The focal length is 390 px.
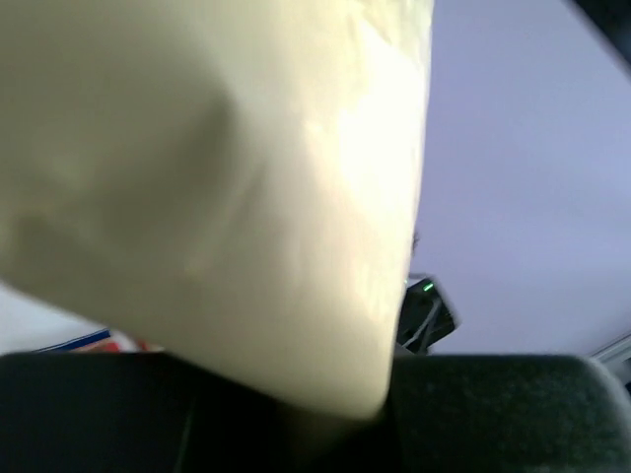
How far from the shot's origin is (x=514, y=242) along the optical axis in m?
0.78

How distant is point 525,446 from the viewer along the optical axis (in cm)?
2.9

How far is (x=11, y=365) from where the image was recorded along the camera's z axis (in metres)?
0.03

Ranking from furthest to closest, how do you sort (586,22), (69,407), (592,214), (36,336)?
(592,214), (586,22), (36,336), (69,407)

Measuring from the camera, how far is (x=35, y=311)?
0.50 meters

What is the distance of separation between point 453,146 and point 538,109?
16.8 cm

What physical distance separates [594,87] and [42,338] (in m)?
0.97

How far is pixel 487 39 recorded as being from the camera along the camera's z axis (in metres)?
0.70

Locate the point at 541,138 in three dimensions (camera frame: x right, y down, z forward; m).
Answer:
(0.432, -0.196, 0.731)

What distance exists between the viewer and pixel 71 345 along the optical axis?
49.3 centimetres

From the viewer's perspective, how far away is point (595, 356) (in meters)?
0.80

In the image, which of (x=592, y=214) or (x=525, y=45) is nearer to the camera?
(x=525, y=45)

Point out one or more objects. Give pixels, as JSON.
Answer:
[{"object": "cream foil", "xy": [246, 197]}]

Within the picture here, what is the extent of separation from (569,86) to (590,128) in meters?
0.09

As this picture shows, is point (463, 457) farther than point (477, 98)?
No

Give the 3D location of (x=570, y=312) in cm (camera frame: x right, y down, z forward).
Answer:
(53.0, 15.2, 79.6)

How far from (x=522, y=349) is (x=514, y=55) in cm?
59.4

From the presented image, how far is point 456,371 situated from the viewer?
3.3 cm
